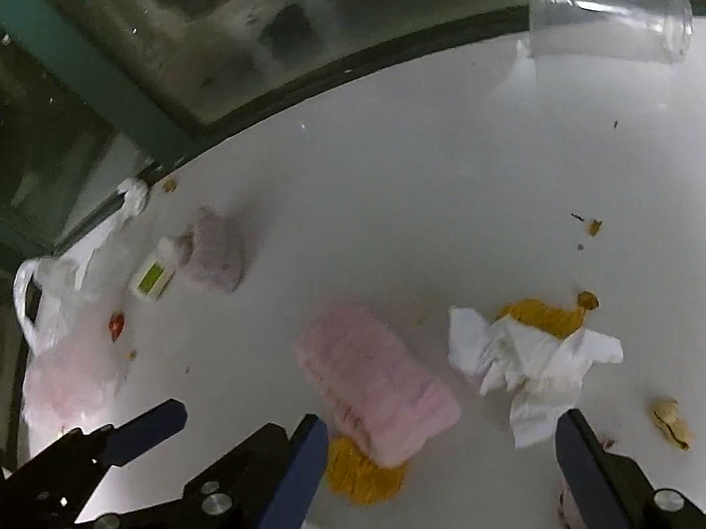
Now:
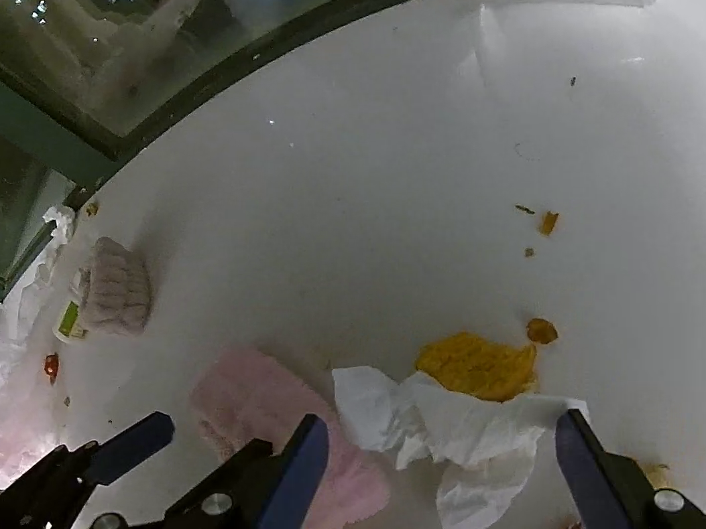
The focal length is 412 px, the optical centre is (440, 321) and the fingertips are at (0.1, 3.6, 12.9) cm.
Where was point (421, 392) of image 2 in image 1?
[510, 327]
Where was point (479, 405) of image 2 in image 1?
[550, 339]
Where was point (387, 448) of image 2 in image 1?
[478, 371]
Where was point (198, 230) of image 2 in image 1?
[296, 209]
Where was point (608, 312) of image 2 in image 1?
[635, 291]
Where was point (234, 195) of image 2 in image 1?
[331, 184]
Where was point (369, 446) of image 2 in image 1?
[466, 367]
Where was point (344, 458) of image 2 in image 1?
[421, 387]
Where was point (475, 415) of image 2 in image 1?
[546, 345]
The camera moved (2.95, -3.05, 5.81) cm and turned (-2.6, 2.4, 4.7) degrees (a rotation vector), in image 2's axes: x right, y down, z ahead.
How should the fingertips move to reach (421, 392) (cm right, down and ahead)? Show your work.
Match in image 1: (510, 327)
Lens distortion: small
With the camera's turn undone = (510, 327) rotated by (2.6, -2.4, -4.7) degrees = (492, 303)
Parallax in y = 303 - 392 = -89 px
Pixels from centre = 303 - 321 = -18 px
Depth = (focal length * move down - pixels from centre * move ahead) / parallax = (412 * (-3.05) - (-18) * 5.81) / (-89) = (-1256.6 - (-104.58)) / (-89) = -1152.02 / (-89) = 12.9 cm
Right of the camera = (x - centre x) * depth / focal length = (421 - 440) * 12.9 / 412 = -0.6 cm
Down from the camera = (y - centre y) * depth / focal length = (392 - 321) * 12.9 / 412 = 2.2 cm
Offset = (right, down, depth) - fingertips = (-0.6, 2.2, 12.9) - (0.1, 3.6, 12.9) = (-0.7, -1.4, 0.0) cm
Would closing now pinch that exact spot? maybe
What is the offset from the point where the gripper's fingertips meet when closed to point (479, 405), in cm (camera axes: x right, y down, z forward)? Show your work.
Match in image 1: (550, 339)
Lens distortion: small
With the camera's turn undone = (550, 339) rotated by (2.6, -2.4, -4.7) degrees = (532, 312)
Parallax in y = 312 - 405 = -93 px
Pixels from centre = 312 - 321 = -9 px
Depth = (focal length * move down - pixels from centre * move ahead) / parallax = (412 * (-3.05) - (-9) * 5.81) / (-93) = (-1256.6 - (-52.29)) / (-93) = -1204.31 / (-93) = 12.9 cm
Right of the camera = (x - centre x) * depth / focal length = (479 - 440) * 12.9 / 412 = 1.2 cm
Down from the camera = (y - centre y) * depth / focal length = (405 - 321) * 12.9 / 412 = 2.6 cm
Offset = (right, down, depth) - fingertips = (1.2, 2.6, 12.9) - (0.1, 3.6, 12.9) = (1.1, -1.0, 0.0) cm
Would closing now pinch that exact spot? yes
